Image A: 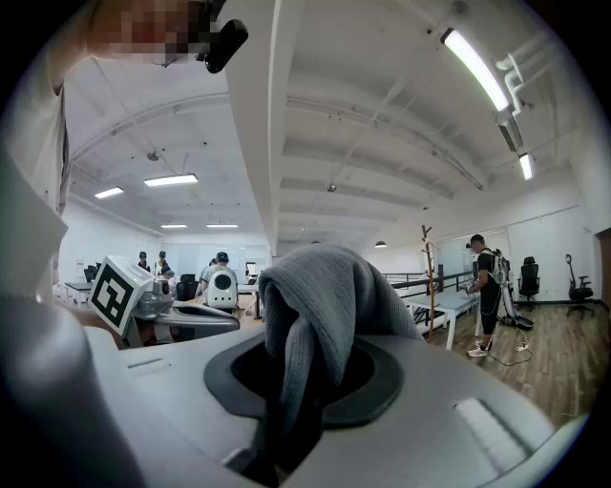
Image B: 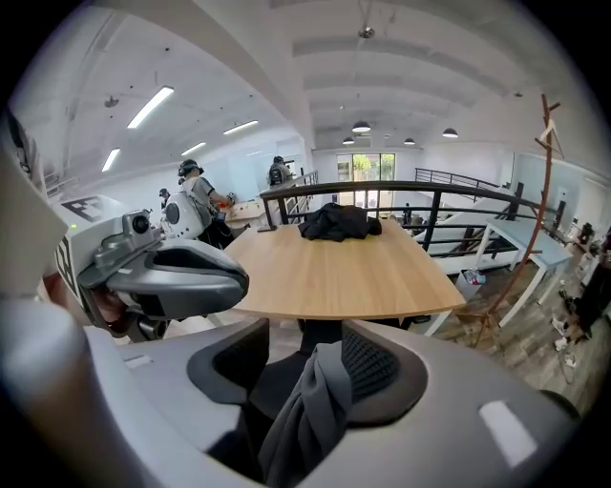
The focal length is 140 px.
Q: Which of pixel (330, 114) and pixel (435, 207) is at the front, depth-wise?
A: pixel (435, 207)
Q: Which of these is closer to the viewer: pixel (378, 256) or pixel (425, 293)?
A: pixel (425, 293)
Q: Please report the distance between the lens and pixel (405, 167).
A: 20.0 ft
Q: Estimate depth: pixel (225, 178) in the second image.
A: 17.5 ft
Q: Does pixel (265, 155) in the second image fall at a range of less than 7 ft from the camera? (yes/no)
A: no
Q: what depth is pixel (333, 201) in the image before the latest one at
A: 16.5 ft
